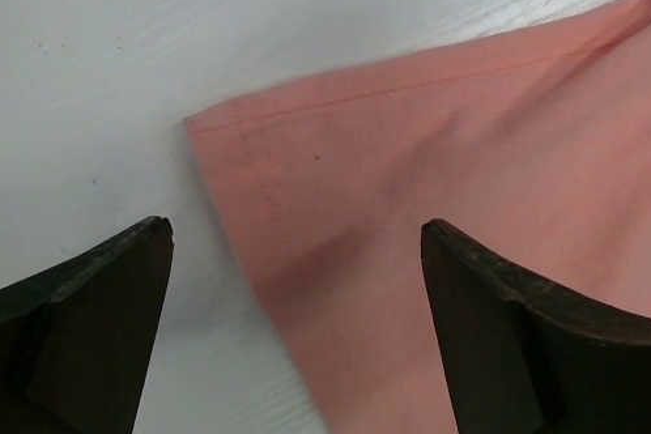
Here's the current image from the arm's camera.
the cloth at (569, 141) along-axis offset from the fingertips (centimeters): 4.1
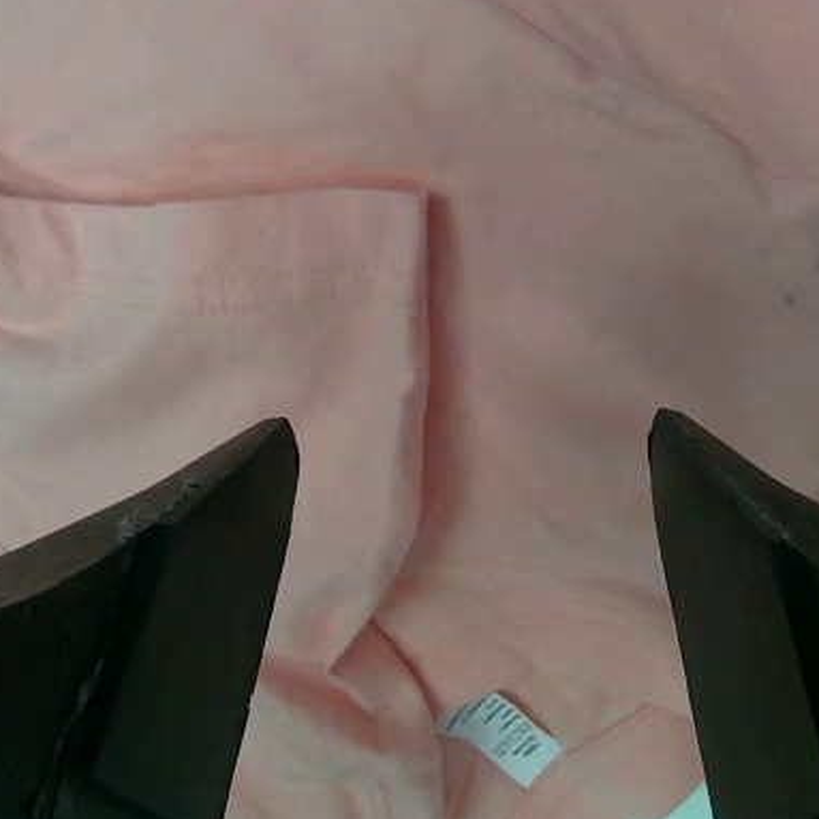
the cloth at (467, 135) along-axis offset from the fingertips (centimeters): 7.9
